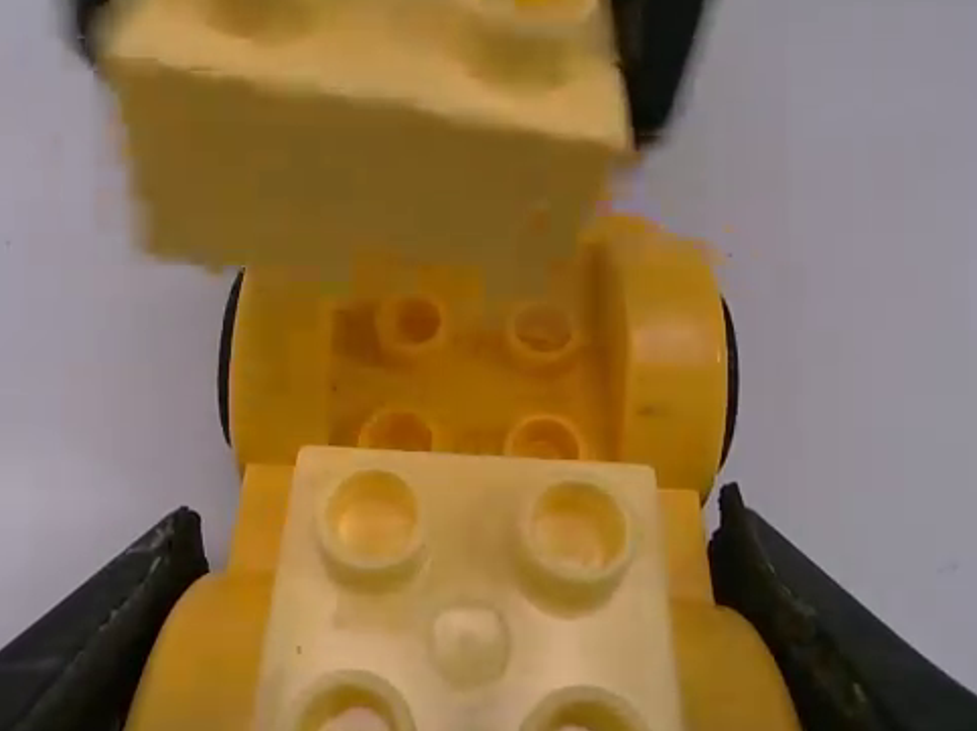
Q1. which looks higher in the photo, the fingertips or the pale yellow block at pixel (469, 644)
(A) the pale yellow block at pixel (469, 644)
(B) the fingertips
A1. B

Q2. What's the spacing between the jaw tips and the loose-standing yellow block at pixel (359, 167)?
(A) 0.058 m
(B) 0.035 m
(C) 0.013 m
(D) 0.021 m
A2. A

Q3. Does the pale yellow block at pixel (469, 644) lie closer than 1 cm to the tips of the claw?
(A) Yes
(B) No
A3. B

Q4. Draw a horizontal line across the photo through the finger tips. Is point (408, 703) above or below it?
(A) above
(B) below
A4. B

